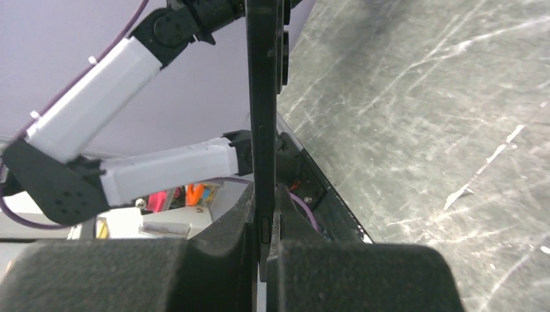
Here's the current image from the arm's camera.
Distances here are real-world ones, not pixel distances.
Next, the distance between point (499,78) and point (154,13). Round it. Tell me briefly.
Point (499,78) and point (154,13) sit about 0.41 m from each other.
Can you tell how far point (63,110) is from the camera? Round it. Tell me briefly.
In camera coordinates, point (63,110) has a depth of 0.33 m.
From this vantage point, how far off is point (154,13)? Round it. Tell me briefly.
Looking through the camera, point (154,13) is about 0.35 m away.
